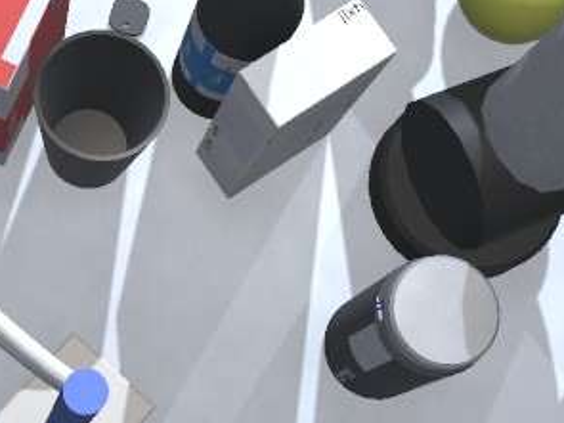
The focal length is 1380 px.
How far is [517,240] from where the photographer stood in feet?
2.96

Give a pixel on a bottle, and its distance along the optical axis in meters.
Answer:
[243,8], 0.762 meters

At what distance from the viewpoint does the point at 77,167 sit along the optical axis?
2.674 feet

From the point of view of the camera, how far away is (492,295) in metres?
0.77

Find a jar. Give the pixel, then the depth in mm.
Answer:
(412,328), 757 mm

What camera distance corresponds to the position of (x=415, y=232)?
89.1 cm
